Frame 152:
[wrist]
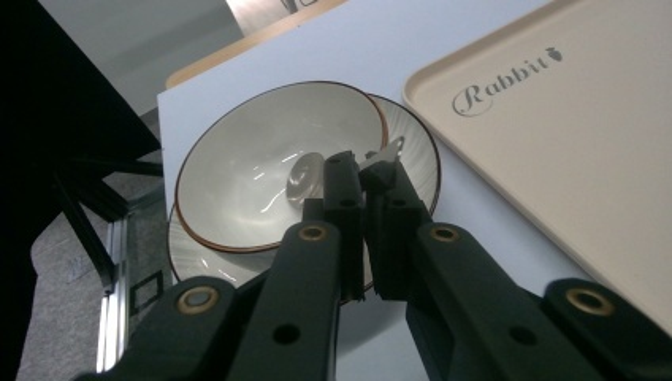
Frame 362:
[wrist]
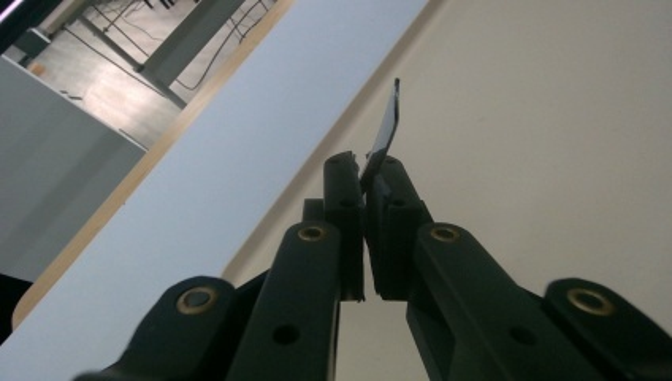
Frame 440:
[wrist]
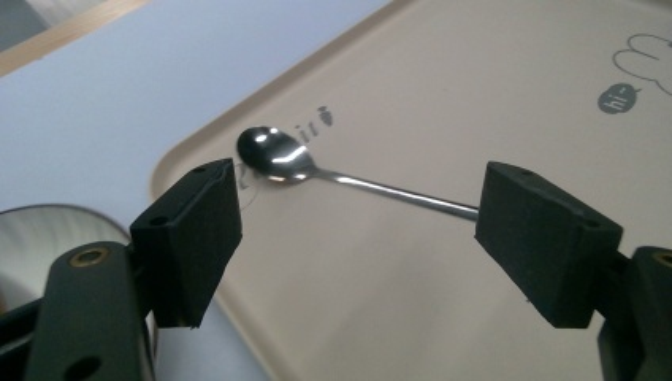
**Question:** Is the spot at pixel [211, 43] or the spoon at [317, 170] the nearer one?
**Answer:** the spoon at [317, 170]

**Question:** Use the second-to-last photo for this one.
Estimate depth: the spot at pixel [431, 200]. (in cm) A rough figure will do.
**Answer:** roughly 20 centimeters

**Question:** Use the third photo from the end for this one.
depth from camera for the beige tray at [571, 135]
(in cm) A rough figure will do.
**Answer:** roughly 22 centimeters

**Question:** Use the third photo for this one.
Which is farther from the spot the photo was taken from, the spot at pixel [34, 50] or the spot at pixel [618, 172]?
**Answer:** the spot at pixel [34, 50]

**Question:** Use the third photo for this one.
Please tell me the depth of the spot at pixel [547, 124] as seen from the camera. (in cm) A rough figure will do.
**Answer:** roughly 22 centimeters

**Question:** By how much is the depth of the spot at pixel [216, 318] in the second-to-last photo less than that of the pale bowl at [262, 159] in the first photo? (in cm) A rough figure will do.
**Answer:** 18 centimeters

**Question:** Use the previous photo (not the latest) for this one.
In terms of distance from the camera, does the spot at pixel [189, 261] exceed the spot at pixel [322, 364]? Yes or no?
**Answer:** yes

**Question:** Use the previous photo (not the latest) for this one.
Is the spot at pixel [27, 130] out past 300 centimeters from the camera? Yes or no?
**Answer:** no

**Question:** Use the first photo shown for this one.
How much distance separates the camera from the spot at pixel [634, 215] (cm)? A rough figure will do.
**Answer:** roughly 18 centimeters

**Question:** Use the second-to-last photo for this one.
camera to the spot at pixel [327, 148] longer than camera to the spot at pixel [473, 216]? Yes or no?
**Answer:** yes

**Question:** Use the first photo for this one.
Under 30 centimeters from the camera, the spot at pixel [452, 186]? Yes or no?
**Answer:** yes

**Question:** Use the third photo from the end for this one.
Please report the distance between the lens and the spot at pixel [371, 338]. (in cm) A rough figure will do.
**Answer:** roughly 18 centimeters

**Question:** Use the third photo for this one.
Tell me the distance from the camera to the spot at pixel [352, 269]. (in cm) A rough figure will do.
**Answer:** roughly 19 centimeters

